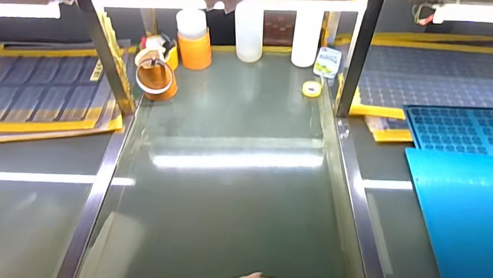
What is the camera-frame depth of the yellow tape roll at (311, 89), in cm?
82.9
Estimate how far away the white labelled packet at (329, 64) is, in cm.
89.8
